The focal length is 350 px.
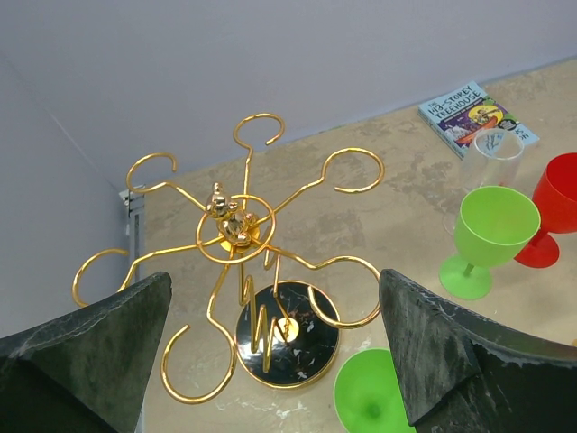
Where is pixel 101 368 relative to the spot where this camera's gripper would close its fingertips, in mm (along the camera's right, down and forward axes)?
(-43, 15, -56)

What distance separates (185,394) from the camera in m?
0.49

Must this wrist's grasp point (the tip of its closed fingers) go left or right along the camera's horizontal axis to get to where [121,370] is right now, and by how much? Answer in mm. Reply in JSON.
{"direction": "left", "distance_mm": 43}

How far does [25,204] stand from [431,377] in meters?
0.55

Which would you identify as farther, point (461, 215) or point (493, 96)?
point (493, 96)

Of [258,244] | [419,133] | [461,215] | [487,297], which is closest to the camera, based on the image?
[258,244]

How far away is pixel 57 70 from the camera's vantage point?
548mm

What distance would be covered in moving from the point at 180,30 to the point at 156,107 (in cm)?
14.9

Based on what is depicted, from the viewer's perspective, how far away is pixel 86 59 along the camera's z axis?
54.7 centimetres

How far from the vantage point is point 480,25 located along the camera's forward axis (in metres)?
0.69

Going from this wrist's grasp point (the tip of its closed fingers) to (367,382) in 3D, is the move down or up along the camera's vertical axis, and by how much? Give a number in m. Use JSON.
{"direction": "down", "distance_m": 0.151}

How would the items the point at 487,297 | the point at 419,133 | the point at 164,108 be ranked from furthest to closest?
the point at 419,133 → the point at 164,108 → the point at 487,297

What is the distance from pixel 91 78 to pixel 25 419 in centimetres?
63.9

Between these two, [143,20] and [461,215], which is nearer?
[461,215]

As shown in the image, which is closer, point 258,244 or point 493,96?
point 258,244

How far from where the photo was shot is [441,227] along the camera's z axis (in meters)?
0.59

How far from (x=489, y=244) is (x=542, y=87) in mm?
573

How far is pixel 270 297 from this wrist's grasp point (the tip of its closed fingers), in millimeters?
405

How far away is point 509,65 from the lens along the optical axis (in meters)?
0.79

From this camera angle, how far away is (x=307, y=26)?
607mm

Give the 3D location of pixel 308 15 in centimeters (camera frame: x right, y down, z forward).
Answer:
(2.7, -34.7, 59.2)

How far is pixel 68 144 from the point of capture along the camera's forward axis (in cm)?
62.0

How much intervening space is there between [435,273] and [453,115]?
0.35 meters

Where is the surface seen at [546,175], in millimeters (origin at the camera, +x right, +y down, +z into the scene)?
(306, -53, 418)

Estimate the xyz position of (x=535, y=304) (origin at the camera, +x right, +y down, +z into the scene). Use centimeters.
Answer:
(34.6, 12.1, 49.3)

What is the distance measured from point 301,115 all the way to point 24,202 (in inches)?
20.01

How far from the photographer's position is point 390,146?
0.71m
